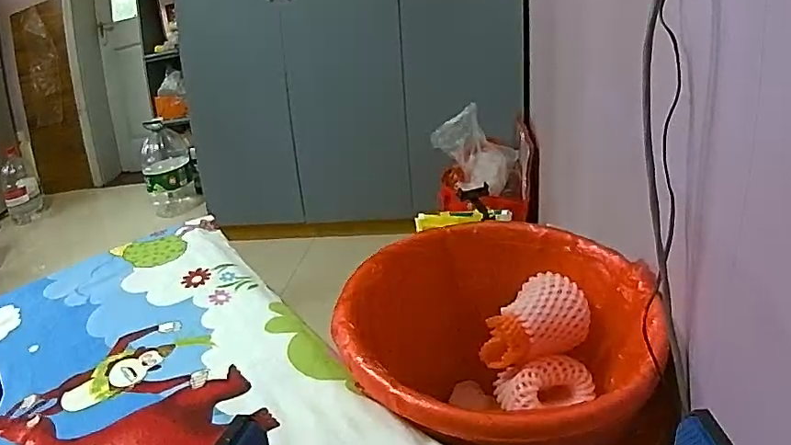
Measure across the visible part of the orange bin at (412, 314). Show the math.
Real size ≈ 24.7 cm
Opposite edges: (335, 310), (659, 380)
Size in the image = √((659 - 335)² + (380 - 310)²) = 331 px
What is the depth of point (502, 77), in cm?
180.0
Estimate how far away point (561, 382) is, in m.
0.51
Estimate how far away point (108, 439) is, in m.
0.35
